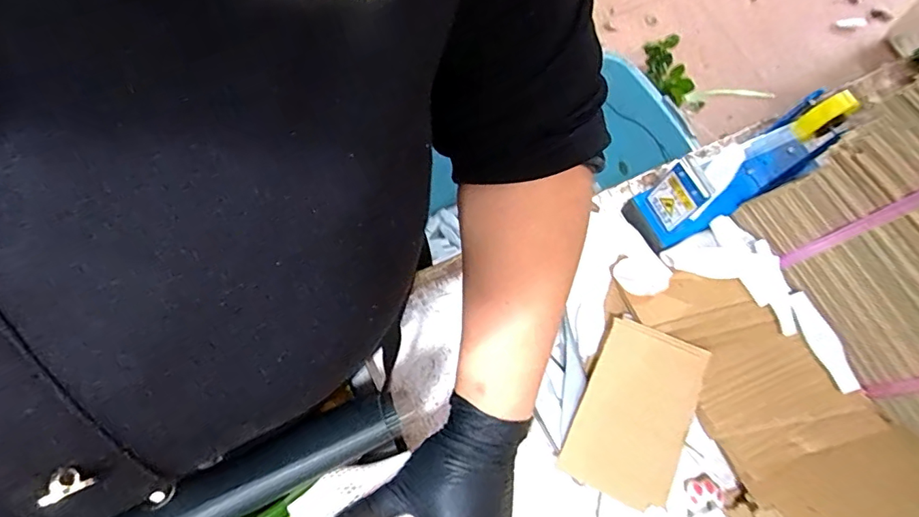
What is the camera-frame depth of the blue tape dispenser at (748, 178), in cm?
51.0
